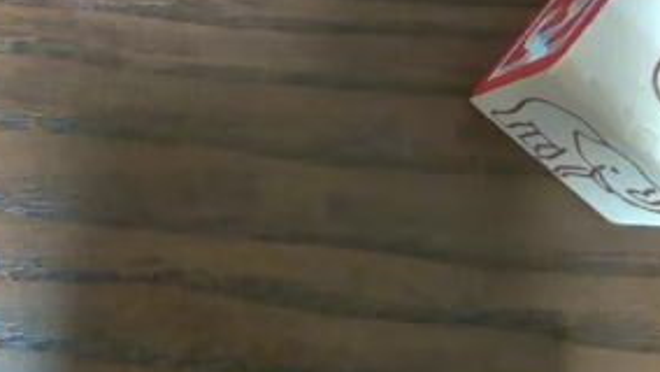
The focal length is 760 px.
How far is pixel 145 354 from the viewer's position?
0.365 ft

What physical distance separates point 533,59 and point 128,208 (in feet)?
0.198

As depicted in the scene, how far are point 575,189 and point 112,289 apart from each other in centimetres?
7.2

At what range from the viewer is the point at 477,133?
0.400ft

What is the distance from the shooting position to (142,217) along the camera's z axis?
0.367ft

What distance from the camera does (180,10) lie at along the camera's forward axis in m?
0.114

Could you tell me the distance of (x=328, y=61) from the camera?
118 mm

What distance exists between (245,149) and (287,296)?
0.023 meters

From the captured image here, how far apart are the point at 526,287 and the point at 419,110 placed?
3.2cm

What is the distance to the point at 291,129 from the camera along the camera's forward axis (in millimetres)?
117

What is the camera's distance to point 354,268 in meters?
0.118

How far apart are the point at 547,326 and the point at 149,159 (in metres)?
0.067

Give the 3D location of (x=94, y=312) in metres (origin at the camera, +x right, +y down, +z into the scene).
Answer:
(-0.036, 0.019, 0.110)

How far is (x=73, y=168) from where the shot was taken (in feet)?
0.361

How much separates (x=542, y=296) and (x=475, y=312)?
1.1 cm

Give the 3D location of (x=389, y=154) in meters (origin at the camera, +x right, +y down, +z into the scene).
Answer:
(0.009, -0.005, 0.119)

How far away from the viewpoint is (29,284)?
108mm

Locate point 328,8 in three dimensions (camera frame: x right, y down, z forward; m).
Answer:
(-0.001, -0.027, 0.118)
